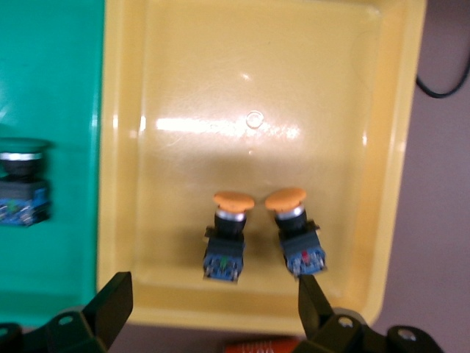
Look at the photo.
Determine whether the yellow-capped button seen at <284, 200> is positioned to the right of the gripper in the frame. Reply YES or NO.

YES

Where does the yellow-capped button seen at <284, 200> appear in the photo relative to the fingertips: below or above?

above

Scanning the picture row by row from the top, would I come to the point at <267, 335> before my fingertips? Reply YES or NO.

NO

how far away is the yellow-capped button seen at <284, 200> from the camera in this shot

0.26 m

